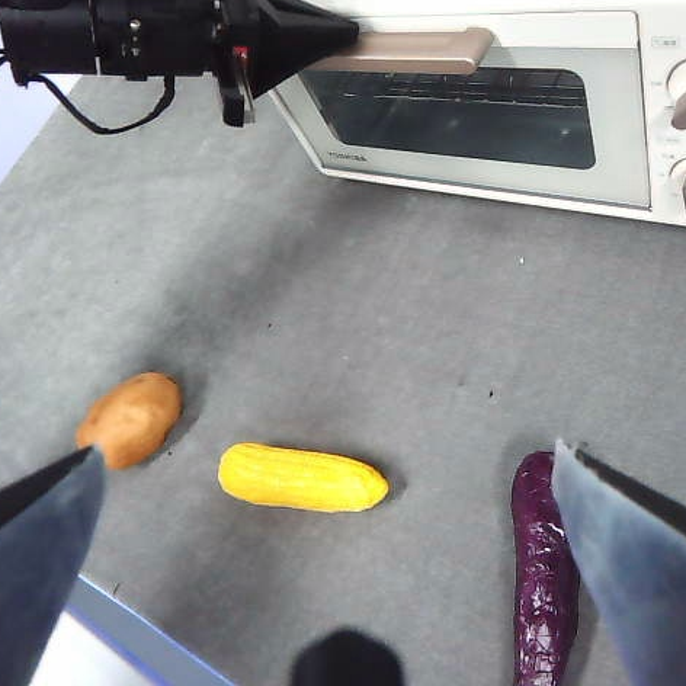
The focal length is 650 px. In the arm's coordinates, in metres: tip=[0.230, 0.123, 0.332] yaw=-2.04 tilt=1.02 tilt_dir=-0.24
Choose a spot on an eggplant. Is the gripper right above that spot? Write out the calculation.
Eggplant: at (545, 571)
Spot straight below the gripper: (524, 673)
Gap right in the picture ≈ 0.021 m
Gap up in the picture ≈ 0.049 m
Picture right, in the arm's axes = (cos(yaw), sin(yaw)) = (cos(-2.04), sin(-2.04)) = (-0.452, -0.892)
Picture up, in the arm's axes = (-sin(yaw), cos(yaw)) = (0.892, -0.452)
Move = gap right × picture right + gap up × picture up = 0.021 × (-0.452, -0.892) + 0.049 × (0.892, -0.452) = (0.034, -0.041) m
Target = tip + move = (0.230, 0.123) + (0.034, -0.041) = (0.264, 0.082) m
Length of the move = √(0.034² + (-0.041)²) = 0.053 m
Lined up (within 0.02 m)? 0.053 ≥ 0.02, so no
